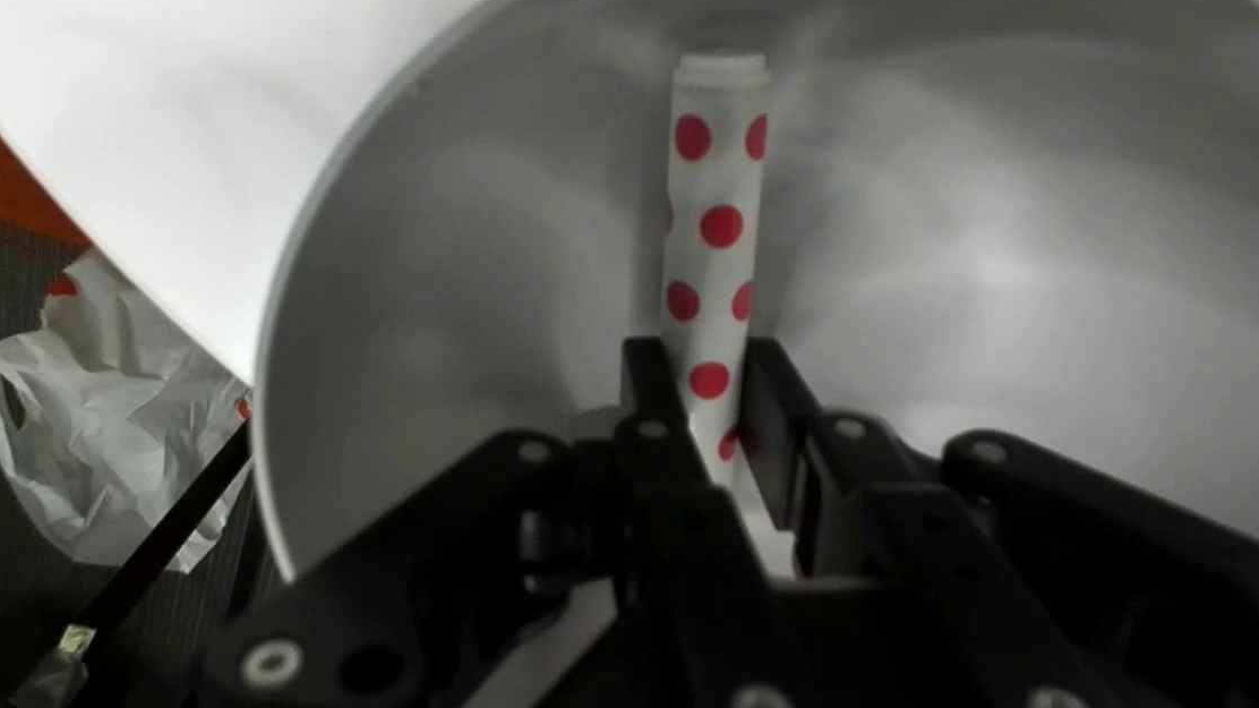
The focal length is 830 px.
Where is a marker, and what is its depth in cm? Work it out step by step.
Pixel: (720, 187)
Opposite edges: (662, 265), (753, 270)
Apparent size = √((753 − 662)² + (270 − 265)²) = 91 px
True size ≈ 1.7 cm
Distance = focal length × true size ÷ apparent size = 830 × 1.7 ÷ 91 = 15.5 cm
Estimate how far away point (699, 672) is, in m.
0.072
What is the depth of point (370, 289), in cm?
12.8
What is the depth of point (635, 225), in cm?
16.7
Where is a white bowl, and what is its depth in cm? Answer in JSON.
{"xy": [452, 266], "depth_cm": 14.4}
